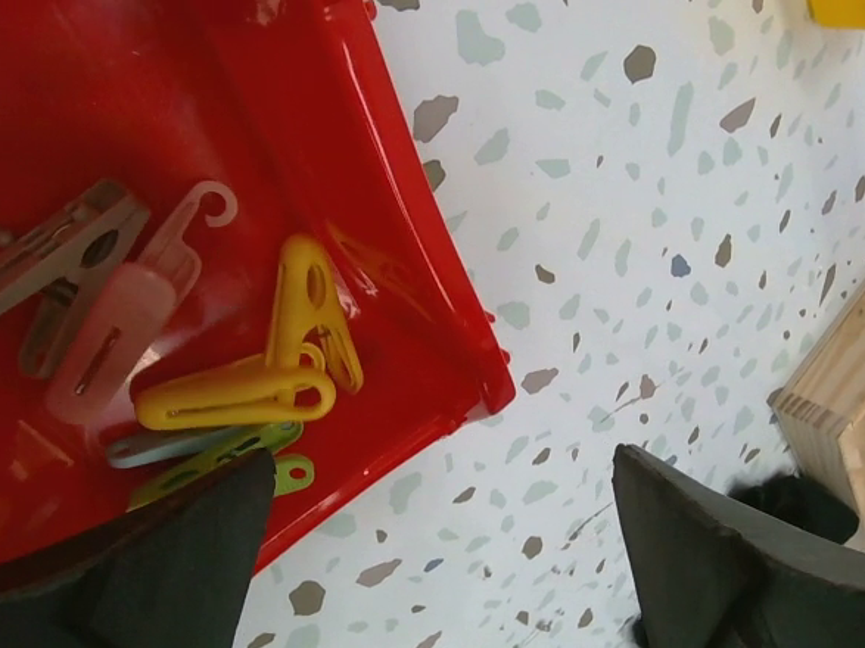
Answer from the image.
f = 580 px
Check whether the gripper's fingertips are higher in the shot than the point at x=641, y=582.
Yes.
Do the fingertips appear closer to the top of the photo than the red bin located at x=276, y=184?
No.
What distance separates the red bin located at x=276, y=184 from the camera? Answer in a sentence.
Its depth is about 6.8 inches.
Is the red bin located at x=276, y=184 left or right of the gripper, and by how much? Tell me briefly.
Something like 2.0 inches left.
